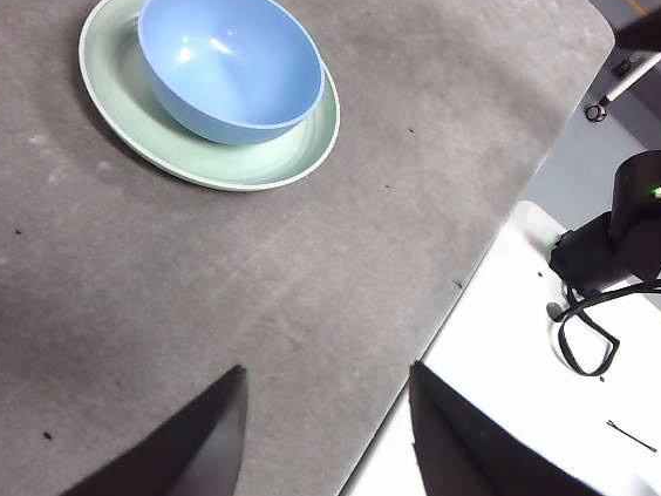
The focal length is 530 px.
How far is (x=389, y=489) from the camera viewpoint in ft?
1.15

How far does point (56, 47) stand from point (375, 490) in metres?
0.38

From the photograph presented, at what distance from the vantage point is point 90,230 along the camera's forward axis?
34.1 cm

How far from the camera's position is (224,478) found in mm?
103

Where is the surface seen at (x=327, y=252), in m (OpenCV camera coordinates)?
(-0.002, 0.004, 0.415)

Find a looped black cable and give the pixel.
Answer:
(585, 339)

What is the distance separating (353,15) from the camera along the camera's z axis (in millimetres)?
563

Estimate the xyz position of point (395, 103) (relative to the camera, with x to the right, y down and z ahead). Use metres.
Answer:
(0.065, -0.143, 0.530)

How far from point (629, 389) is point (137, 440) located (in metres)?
0.43

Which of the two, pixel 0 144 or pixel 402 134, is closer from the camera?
pixel 0 144

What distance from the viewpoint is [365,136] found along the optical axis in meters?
0.49

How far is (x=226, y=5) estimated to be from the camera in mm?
424

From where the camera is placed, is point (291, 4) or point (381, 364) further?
point (291, 4)

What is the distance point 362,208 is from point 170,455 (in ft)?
1.24

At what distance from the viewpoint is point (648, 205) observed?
0.40m

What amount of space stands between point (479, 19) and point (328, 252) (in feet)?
1.41

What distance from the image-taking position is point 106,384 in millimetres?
306

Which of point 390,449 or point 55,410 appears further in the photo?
point 390,449
